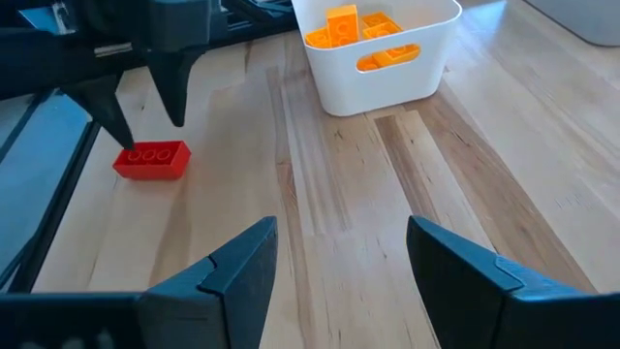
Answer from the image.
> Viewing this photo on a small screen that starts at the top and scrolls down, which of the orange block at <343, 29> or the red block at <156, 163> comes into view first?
the orange block
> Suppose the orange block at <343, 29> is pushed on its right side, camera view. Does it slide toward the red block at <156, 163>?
yes
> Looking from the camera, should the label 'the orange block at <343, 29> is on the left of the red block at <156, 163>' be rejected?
yes
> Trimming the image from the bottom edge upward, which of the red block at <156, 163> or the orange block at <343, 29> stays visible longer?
the orange block
